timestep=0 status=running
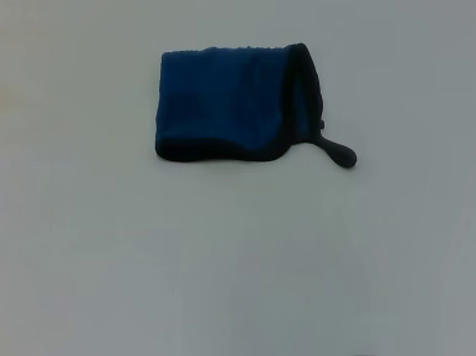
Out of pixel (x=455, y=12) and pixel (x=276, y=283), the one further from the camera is pixel (x=455, y=12).
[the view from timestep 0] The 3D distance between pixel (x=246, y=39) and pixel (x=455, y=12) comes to 18 cm.
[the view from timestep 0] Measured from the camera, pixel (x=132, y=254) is 52 cm away.
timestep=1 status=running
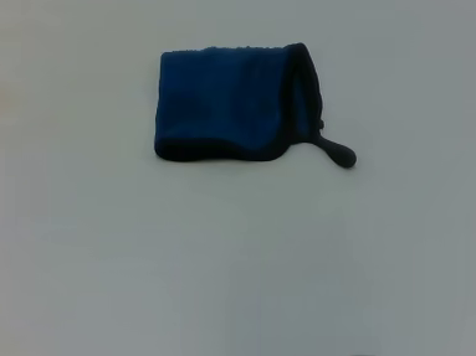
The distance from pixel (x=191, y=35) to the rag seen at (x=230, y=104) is 10 cm.
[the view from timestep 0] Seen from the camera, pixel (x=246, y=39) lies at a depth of 64 cm.
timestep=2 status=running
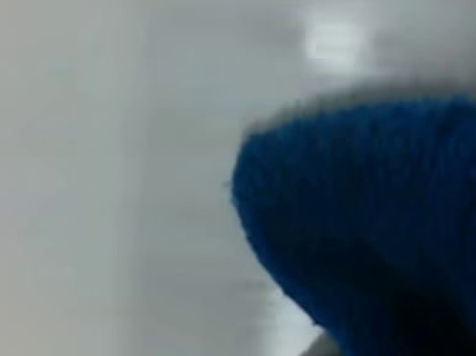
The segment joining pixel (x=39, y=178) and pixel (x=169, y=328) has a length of 3 cm.
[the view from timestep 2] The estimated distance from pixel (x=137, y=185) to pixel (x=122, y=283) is 2 cm.
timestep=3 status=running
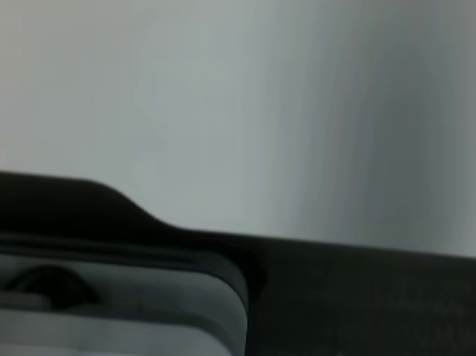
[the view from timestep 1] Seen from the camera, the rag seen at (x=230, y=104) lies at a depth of 58 cm.
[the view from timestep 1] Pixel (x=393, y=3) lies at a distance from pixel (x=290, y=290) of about 29 cm.
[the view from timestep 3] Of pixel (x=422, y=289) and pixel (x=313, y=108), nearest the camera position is pixel (x=313, y=108).
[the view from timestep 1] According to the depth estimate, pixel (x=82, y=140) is 58 cm from the camera.
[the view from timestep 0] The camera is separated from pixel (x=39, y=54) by 63 cm.
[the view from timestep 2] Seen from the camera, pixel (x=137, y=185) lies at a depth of 12 cm.
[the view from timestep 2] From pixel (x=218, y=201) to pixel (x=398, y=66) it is 3 cm.
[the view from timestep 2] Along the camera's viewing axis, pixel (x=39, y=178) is 12 cm out.
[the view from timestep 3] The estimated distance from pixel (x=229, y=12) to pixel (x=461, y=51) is 13 cm.
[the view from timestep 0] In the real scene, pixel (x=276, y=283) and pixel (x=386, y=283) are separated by 7 cm, point to point.
